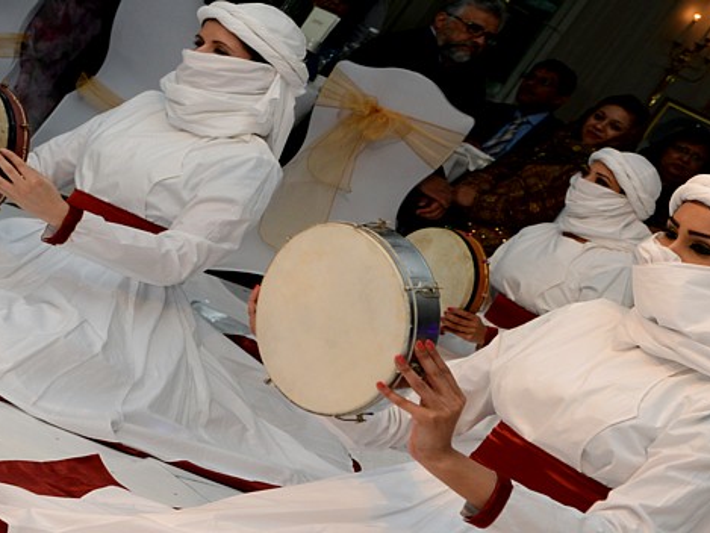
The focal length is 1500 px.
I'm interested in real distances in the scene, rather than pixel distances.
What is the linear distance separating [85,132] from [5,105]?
431mm

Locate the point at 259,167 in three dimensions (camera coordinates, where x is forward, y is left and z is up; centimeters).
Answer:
(451, 28, 30)

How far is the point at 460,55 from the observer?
7.09m

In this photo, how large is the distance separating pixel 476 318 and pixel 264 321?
2192mm

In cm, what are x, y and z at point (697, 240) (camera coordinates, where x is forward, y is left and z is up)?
(295, -68, 5)

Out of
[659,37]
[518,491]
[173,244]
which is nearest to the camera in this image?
[518,491]

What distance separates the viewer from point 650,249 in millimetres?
2969

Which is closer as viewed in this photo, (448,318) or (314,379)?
(314,379)

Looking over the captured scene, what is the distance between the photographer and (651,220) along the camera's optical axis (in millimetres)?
7378

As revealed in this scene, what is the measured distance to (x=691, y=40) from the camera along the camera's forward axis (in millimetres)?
8983

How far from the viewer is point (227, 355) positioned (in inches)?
225

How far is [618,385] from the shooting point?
9.38 feet

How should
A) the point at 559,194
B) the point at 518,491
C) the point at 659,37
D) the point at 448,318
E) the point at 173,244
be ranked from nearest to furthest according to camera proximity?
the point at 518,491
the point at 173,244
the point at 448,318
the point at 559,194
the point at 659,37

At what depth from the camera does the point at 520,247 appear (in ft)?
19.0

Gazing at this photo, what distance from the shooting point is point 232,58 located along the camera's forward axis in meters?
4.43

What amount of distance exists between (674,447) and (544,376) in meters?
0.33

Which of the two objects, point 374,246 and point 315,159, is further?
point 315,159

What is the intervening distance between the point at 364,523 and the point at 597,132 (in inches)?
162

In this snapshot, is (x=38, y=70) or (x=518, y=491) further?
(x=38, y=70)

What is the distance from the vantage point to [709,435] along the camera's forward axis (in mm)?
2718

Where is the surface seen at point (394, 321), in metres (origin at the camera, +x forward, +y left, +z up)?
(2.73, -0.07, -0.10)

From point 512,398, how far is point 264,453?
5.68 ft

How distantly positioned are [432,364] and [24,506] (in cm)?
101
